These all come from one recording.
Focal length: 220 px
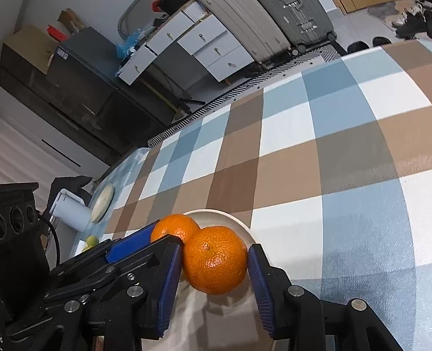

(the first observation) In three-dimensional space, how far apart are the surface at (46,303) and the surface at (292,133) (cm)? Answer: 26.1
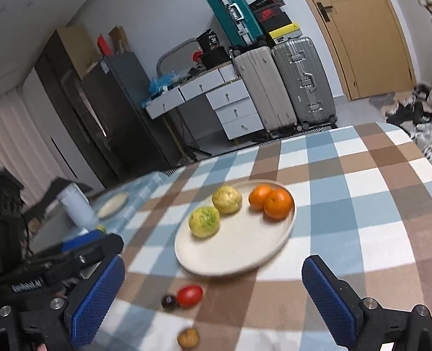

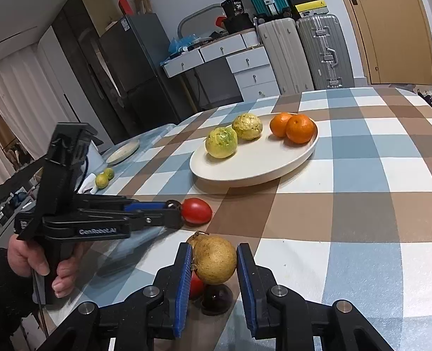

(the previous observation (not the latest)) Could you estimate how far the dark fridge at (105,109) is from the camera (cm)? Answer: 213.9
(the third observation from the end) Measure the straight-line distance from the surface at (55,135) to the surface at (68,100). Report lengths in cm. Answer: 89.2
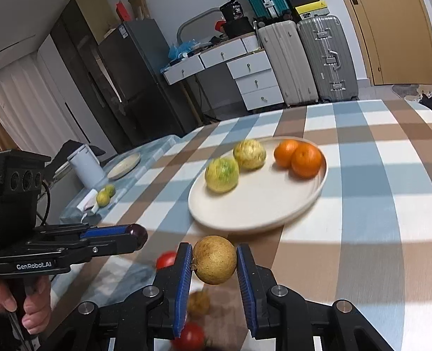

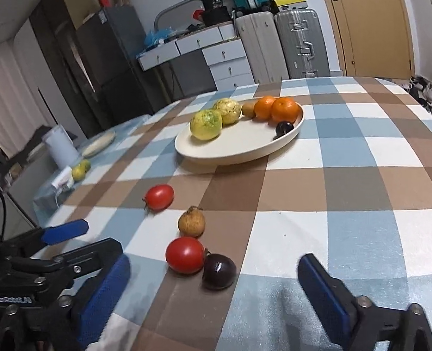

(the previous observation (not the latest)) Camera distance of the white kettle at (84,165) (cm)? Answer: 103.5
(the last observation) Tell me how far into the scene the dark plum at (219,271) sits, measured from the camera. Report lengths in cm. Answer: 13.9
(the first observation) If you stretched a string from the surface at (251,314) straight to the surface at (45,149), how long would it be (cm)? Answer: 380.0
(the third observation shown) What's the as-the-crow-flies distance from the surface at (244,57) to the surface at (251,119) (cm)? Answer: 158.3
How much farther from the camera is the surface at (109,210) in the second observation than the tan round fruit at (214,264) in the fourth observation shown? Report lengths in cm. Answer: 85.7
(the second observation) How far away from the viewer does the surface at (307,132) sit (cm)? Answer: 165.7
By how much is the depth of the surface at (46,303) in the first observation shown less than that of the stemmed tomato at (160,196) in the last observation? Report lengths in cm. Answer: 15.3
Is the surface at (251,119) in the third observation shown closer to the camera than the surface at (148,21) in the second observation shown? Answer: yes
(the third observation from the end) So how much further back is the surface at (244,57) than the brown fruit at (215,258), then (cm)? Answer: 152.3
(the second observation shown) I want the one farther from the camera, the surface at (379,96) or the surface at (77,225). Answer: surface at (379,96)
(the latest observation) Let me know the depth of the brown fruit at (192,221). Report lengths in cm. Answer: 18.6
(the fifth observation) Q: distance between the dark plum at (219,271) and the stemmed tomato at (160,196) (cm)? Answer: 12.5
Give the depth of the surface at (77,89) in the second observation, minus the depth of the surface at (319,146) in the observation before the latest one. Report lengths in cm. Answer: 180.0
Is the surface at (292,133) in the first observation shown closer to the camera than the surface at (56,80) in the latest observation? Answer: yes
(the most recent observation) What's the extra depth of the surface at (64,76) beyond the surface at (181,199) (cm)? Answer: 187.1
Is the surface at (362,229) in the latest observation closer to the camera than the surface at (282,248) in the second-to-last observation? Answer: yes
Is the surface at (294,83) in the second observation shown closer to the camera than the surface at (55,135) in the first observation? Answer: yes
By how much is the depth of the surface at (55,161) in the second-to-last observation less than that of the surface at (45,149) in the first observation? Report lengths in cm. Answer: 102.6
